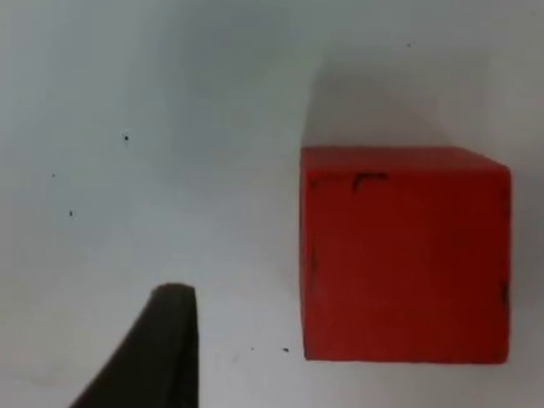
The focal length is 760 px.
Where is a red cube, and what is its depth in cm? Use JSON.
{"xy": [407, 226], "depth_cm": 18.7}
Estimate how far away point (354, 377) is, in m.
0.240
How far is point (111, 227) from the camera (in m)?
0.241
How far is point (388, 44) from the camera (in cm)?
23.3
